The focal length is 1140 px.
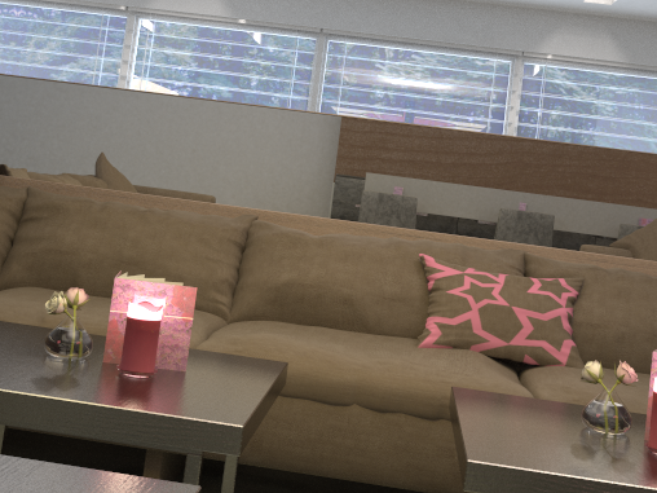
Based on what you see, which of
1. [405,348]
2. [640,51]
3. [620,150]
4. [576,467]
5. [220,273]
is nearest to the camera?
[576,467]

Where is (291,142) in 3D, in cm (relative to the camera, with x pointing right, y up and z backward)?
(-11, 32, -356)

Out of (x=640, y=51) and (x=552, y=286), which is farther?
(x=640, y=51)

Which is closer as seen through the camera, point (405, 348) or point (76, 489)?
point (76, 489)

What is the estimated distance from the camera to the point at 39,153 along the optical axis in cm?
362

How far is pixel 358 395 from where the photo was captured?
2724 mm

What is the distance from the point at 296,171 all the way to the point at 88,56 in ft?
23.6

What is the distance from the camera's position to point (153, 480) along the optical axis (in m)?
1.47

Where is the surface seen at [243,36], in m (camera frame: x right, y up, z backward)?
(-0.77, 1.88, -10.18)

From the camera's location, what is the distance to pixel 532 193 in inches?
138

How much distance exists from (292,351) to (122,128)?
117 cm

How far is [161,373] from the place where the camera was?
2.18m

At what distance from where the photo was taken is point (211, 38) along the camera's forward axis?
10.2m

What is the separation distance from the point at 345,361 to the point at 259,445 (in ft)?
0.91

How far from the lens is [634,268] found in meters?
3.50

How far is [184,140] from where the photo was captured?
3.58 metres

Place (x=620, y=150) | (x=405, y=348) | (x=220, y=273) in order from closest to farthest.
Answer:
(x=405, y=348), (x=220, y=273), (x=620, y=150)

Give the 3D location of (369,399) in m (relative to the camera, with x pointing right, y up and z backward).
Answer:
(0.09, -0.34, -2.72)

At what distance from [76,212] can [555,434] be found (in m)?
1.71

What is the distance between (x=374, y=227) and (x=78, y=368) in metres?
1.57

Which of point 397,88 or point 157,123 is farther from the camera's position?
point 397,88

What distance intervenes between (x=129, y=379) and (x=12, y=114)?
1.80 meters

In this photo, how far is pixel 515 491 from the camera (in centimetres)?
181
